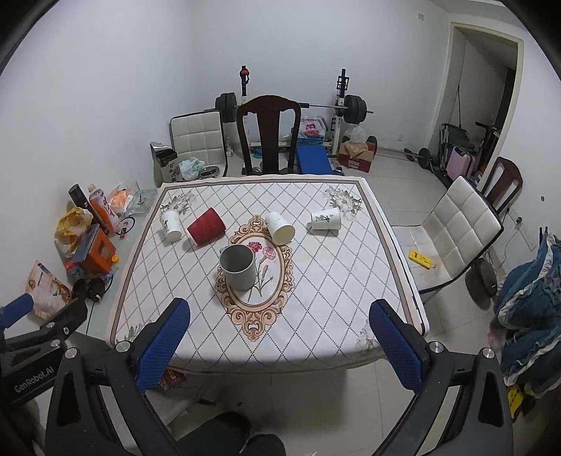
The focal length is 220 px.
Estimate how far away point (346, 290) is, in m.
0.553
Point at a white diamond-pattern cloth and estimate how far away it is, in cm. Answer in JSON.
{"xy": [347, 268], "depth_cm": 59.9}
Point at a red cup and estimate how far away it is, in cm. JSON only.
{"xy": [207, 227], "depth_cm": 62.1}
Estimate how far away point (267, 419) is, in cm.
79.3
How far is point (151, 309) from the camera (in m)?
0.506
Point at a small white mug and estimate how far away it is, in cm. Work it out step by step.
Pixel: (281, 230)
Edge pixels: (274, 212), (287, 243)
Size in the image = sqrt((287 - 274)^2 + (243 - 212)^2) = 34 px
True size: about 10.3 cm
Depth = focal length * true size / size in the image = 220 * 10.3 / 34 = 66.6 cm
